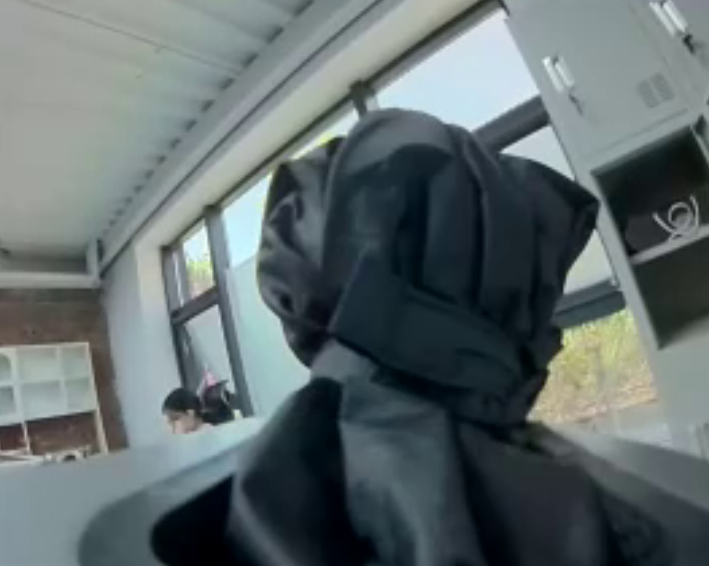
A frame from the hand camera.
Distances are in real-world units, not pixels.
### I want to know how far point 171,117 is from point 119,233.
Approx. 1.56 m

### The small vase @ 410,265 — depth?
Not in this picture

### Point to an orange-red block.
Can't see any orange-red block

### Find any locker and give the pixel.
696,235

